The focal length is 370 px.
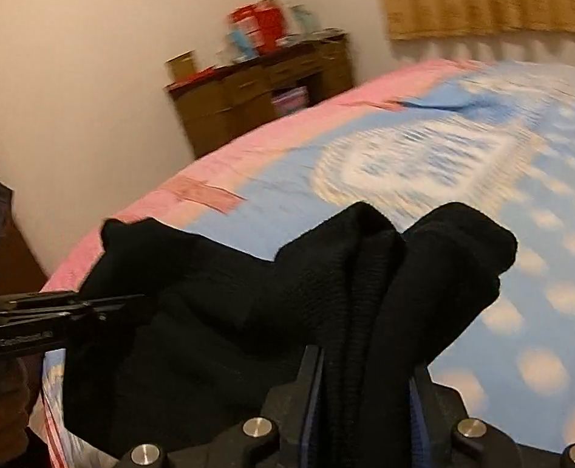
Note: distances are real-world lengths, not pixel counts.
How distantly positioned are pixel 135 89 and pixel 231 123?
81.5 centimetres

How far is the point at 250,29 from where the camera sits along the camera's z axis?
8.112 ft

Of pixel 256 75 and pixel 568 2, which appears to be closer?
pixel 568 2

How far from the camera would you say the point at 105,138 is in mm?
2288

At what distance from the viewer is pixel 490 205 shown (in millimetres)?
375

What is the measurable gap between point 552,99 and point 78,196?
8.403 ft

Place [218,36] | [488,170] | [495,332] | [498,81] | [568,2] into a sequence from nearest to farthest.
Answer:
[495,332] → [488,170] → [498,81] → [568,2] → [218,36]

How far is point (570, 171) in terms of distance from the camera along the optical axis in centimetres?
38.0

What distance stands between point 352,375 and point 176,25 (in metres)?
2.929

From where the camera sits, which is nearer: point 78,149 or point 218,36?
point 78,149

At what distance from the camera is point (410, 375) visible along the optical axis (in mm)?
94

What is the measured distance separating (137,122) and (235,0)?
4.227 feet

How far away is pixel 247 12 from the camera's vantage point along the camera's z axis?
8.185 feet

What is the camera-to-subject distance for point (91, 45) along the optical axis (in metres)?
2.049

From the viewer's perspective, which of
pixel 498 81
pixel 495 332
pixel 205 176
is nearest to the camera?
pixel 495 332

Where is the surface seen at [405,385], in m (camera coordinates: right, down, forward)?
(0.031, 0.041, 0.092)

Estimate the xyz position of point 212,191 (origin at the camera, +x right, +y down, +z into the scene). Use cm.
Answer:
(-13.2, -7.5, 64.5)

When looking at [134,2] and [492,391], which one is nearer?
[492,391]

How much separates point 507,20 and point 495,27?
0.096 metres

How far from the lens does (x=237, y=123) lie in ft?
7.433

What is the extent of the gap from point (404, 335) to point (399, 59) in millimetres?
2788

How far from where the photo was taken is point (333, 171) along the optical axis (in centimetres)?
59.1

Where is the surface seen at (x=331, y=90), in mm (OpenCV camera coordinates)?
(309, -1111, 2741)
